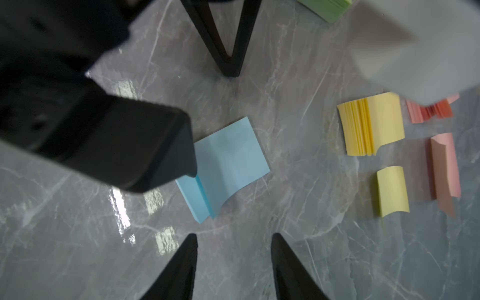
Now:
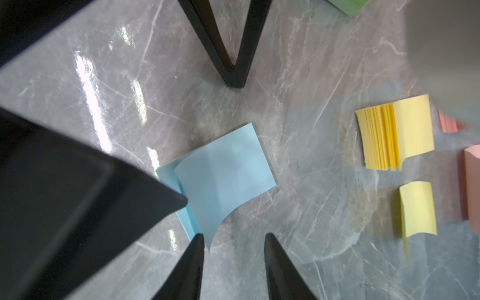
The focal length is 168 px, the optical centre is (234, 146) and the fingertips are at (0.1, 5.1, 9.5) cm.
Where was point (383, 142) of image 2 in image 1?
[360, 132]
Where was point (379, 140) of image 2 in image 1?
[357, 130]
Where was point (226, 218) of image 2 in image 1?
[226, 202]
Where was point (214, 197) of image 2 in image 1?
[215, 182]
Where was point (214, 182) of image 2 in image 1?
[216, 168]
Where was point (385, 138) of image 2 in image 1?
[362, 128]
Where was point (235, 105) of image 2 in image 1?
[232, 102]
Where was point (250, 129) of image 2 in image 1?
[246, 122]
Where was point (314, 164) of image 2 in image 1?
[302, 153]
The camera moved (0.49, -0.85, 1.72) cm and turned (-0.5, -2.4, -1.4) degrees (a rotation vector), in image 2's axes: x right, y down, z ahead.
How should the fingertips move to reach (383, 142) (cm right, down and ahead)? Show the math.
Match in image 1: (360, 132)
Lens distortion: small
Corrected for the turn = (360, 132) rotated by (0.5, 2.4, 1.4) degrees = (372, 133)
Shift in x = 372 - 383 = -11 px
Pixels from centre = 372 - 234 = 138 px
Depth = (focal length * move right - pixels from centre * move ahead) / shift = (168 * 0.49 - 138 * 1.72) / (-11) = (82.32 - 237.36) / (-11) = -155.04 / (-11) = 14.1 cm
Right of the camera = (x - centre x) * depth / focal length = (383 - 234) * 14.1 / 168 = 12.5 cm
Down from the camera = (y - centre y) * depth / focal length = (142 - 146) * 14.1 / 168 = -0.3 cm
From the fingertips = (right, down, depth) - fingertips = (12.5, -0.3, 14.1) - (0.1, 5.1, 9.5) = (12.4, -5.4, 4.6) cm
Would the fingertips close on that exact spot? no
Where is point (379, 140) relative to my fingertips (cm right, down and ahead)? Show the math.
Match in image 1: (357, 130)
Lens distortion: small
Corrected for the turn = (357, 130) rotated by (0.5, 2.4, 1.4) degrees = (369, 131)
Shift in x = 369 - 379 = -10 px
Pixels from centre = 369 - 234 = 135 px
Depth = (focal length * move right - pixels from centre * move ahead) / shift = (168 * 0.49 - 135 * 1.72) / (-10) = (82.32 - 232.2) / (-10) = -149.88 / (-10) = 15.0 cm
Right of the camera = (x - centre x) * depth / focal length = (379 - 234) * 15.0 / 168 = 12.9 cm
Down from the camera = (y - centre y) * depth / focal length = (140 - 146) * 15.0 / 168 = -0.5 cm
From the fingertips = (right, down, depth) - fingertips = (12.9, -0.5, 15.0) - (0.1, 5.1, 9.5) = (12.8, -5.6, 5.5) cm
Would the fingertips close on that exact spot? no
